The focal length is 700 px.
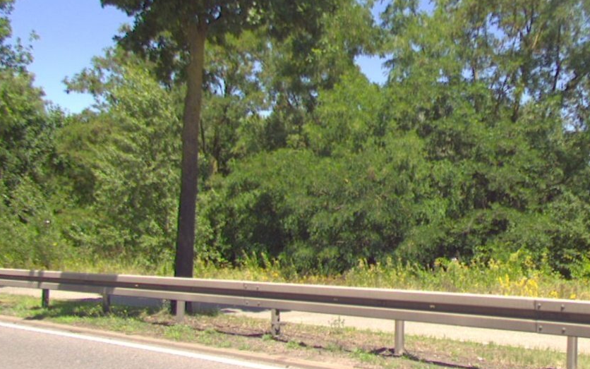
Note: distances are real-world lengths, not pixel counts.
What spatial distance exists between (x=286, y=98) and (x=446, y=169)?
36.9 ft

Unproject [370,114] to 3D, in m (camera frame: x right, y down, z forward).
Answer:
(2.46, -2.18, 22.60)

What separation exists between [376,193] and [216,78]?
8.05 m

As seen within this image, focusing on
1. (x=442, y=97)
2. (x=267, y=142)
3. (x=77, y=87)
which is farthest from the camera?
(x=267, y=142)

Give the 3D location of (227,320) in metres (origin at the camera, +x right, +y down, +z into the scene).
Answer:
(-1.04, 2.08, 11.16)

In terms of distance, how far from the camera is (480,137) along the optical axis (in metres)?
20.7

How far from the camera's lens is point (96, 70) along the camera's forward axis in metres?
31.1

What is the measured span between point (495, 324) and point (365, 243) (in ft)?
50.5

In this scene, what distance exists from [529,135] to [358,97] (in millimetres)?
5890

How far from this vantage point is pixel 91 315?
470 inches

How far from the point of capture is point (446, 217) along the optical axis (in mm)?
20871

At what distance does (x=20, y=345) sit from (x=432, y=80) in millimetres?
15127

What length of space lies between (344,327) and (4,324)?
5.83 meters

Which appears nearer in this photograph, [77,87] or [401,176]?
[401,176]

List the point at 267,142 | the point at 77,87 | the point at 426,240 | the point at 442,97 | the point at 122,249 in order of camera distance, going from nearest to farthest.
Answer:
the point at 426,240, the point at 442,97, the point at 122,249, the point at 77,87, the point at 267,142

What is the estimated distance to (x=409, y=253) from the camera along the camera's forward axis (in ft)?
62.8

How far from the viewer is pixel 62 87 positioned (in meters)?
31.6

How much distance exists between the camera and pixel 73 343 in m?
9.55

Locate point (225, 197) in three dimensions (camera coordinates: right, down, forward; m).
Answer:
(-2.62, 0.53, 27.75)

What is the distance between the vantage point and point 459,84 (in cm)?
2177

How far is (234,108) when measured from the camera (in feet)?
99.2

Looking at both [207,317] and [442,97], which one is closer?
[207,317]

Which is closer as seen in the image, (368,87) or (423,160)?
(423,160)
